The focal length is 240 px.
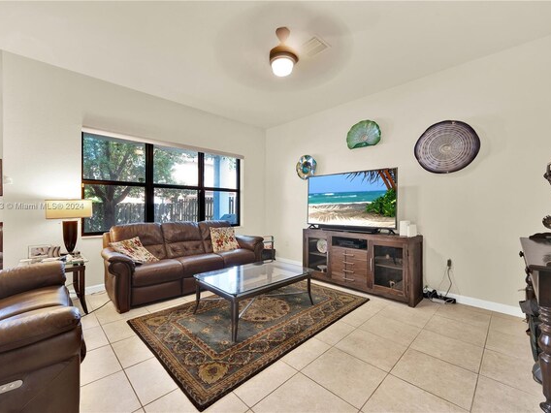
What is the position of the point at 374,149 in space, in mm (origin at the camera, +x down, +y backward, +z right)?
(-814, -3521, 1421)

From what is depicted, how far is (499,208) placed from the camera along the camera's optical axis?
8.60ft

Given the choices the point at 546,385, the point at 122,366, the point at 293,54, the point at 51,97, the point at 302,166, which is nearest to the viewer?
the point at 546,385

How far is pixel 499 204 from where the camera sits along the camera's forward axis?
262 cm

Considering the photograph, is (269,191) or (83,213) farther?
(269,191)

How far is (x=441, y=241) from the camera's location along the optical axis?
296 cm

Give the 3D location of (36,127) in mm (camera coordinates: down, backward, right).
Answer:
(-912, -2728, -2767)

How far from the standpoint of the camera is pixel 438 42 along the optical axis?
95.7 inches

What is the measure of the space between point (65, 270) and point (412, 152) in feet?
13.6

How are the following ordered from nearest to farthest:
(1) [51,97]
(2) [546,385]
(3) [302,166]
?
(2) [546,385] < (1) [51,97] < (3) [302,166]

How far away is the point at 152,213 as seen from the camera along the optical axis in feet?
12.2

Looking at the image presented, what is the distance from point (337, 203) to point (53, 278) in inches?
127

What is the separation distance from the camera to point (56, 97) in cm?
283

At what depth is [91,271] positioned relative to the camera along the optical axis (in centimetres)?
308

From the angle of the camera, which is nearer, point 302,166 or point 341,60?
point 341,60

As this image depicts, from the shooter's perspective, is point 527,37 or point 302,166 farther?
point 302,166

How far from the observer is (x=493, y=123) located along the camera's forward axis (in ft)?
8.69

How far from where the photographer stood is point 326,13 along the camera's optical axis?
2.02 metres

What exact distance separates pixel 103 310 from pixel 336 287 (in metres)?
2.82

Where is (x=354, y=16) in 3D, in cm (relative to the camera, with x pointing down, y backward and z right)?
(-161, -208, 67)

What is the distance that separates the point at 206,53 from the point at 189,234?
2.38 m

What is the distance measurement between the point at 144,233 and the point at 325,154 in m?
3.03

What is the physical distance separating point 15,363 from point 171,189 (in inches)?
125
